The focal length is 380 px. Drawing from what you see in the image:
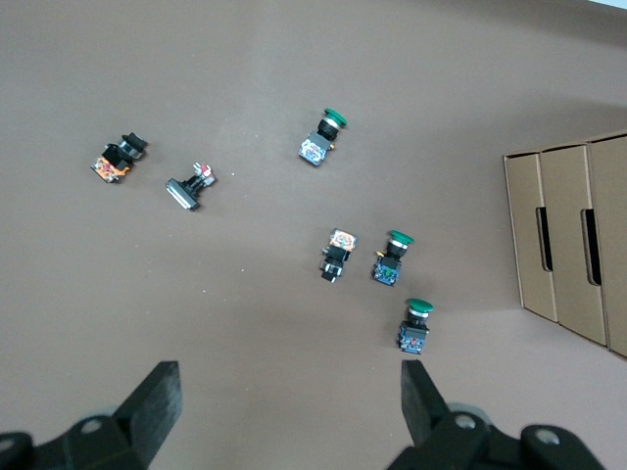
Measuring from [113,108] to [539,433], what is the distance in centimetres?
62.2

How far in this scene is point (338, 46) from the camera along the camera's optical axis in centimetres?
55.1

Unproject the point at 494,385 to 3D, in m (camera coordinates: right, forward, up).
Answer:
(0.288, 0.608, -0.240)

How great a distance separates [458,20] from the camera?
0.553 m

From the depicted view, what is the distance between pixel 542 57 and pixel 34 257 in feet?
2.691

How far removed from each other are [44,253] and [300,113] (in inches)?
17.29

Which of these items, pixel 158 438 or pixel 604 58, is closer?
pixel 158 438

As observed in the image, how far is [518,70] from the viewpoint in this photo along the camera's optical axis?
0.562m

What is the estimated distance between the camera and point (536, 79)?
1.851 feet

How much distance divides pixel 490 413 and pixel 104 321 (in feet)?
2.070

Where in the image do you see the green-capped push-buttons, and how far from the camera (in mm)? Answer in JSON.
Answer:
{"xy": [413, 326], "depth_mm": 572}

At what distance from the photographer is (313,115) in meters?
0.559

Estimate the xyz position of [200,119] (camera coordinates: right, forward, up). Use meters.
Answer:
(-0.170, 0.555, 0.172)

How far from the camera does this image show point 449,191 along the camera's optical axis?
0.577 m

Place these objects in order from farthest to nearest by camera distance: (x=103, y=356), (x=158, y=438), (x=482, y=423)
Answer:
(x=103, y=356), (x=158, y=438), (x=482, y=423)

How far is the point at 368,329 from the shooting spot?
593 millimetres

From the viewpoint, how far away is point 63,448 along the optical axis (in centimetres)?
9.9

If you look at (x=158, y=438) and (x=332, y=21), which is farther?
(x=332, y=21)
